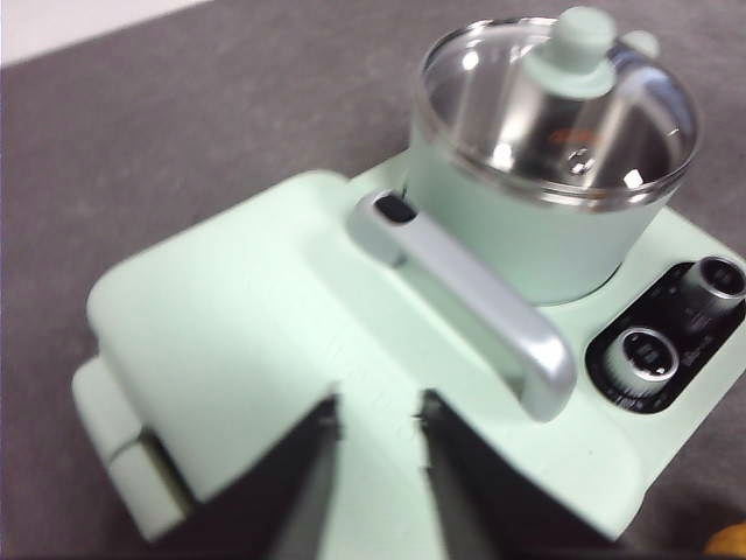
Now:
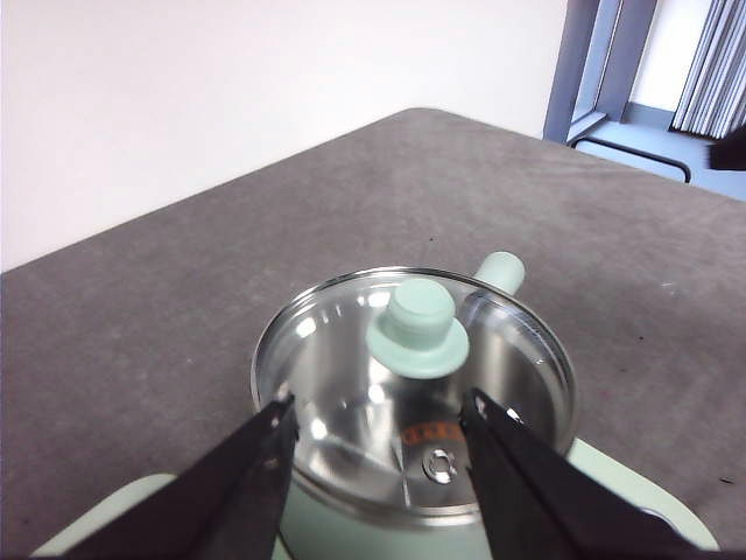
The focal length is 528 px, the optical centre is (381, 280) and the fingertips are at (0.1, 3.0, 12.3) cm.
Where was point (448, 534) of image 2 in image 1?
[562, 212]
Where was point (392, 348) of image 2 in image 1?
[547, 71]
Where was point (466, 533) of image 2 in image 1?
[574, 214]
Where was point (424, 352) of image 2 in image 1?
[575, 77]
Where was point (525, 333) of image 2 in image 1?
[650, 98]
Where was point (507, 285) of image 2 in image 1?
[648, 51]
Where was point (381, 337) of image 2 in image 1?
[539, 62]
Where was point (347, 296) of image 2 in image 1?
[506, 42]
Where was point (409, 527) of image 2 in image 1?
[541, 201]
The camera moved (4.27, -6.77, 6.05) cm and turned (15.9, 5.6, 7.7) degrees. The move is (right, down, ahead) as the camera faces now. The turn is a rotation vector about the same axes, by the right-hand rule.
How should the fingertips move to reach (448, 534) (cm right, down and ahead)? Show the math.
In image 1: (562, 212)
Lens distortion: small
With the camera's turn undone = (562, 212) rotated by (-15.9, -5.6, -7.7) degrees = (505, 339)
Disparity in y = 339 - 534 = -195 px
Pixels from centre = 339 - 280 = 59 px
Depth = (focal length × move down - pixels from centre × move ahead) / disparity = (528 × (-6.77) - 59 × 6.05) / (-195) = (-3574.56 - 356.95) / (-195) = -3931.51 / (-195) = 20.2 cm
Right of the camera = (x - centre x) × depth / focal length = (448 - 381) × 20.2 / 528 = 2.6 cm
Down from the camera = (y - centre y) × depth / focal length = (534 - 280) × 20.2 / 528 = 9.7 cm
Offset = (right, down, depth) - fingertips = (2.6, 9.7, 20.2) - (0.1, 3.0, 12.3) = (2.5, 6.7, 7.9) cm
Between the fingers? no
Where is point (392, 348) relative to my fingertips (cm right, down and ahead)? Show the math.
In image 1: (547, 71)
Lens distortion: small
With the camera's turn undone = (547, 71) rotated by (-15.9, -5.6, -7.7) degrees = (465, 215)
Disparity in y = 215 - 348 = -133 px
Pixels from centre = 215 - 280 = -65 px
Depth = (focal length × move down - pixels from centre × move ahead) / disparity = (528 × (-6.77) - (-65) × 6.05) / (-133) = (-3574.56 - (-393.25)) / (-133) = -3181.31 / (-133) = 23.9 cm
Right of the camera = (x - centre x) × depth / focal length = (392 - 381) × 23.9 / 528 = 0.5 cm
Down from the camera = (y - centre y) × depth / focal length = (348 - 280) × 23.9 / 528 = 3.1 cm
Offset = (right, down, depth) - fingertips = (0.5, 3.1, 23.9) - (0.1, 3.0, 12.3) = (0.4, 0.1, 11.6) cm
Between the fingers? no
